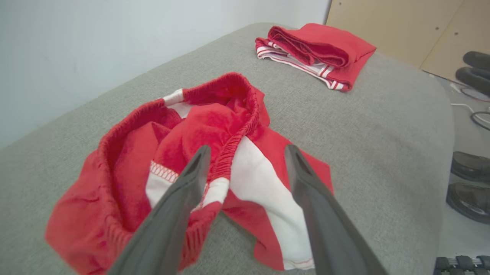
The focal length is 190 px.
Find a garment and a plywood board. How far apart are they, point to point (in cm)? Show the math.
Garment: at (320, 49), depth ≈ 29.7 cm
Plywood board: at (400, 25), depth ≈ 83.8 cm
Gap in the image plane ≈ 74.9 cm
Depth gap = 83.8 - 29.7 = 54.1 cm
Total distance = √(gap in the image plane² + depth gap²) = √(74.9² + 54.1²) = 92.4 cm
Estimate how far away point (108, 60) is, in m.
0.397
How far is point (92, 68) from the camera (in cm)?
38.1
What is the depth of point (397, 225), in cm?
17.4
